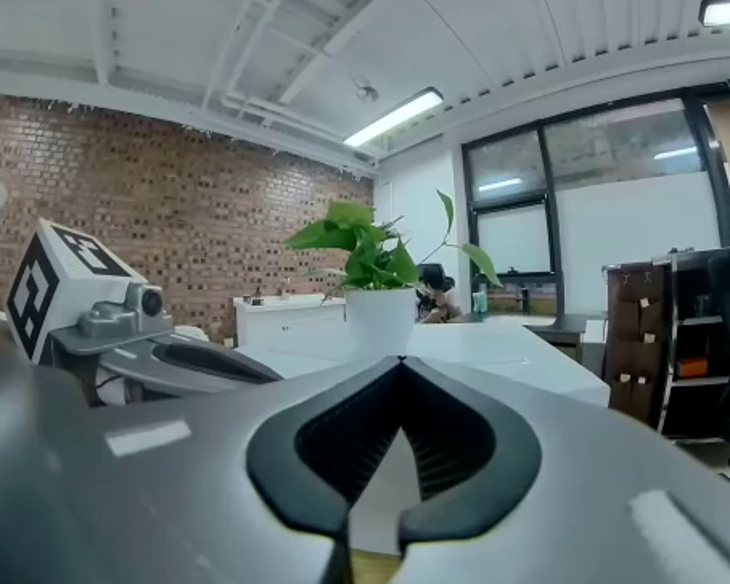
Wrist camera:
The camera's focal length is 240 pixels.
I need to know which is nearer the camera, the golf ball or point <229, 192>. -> No golf ball visible.
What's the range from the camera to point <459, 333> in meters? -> 0.40 m.
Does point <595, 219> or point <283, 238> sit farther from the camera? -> Point <283, 238>.
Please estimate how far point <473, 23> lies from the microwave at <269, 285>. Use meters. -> No microwave in this image.
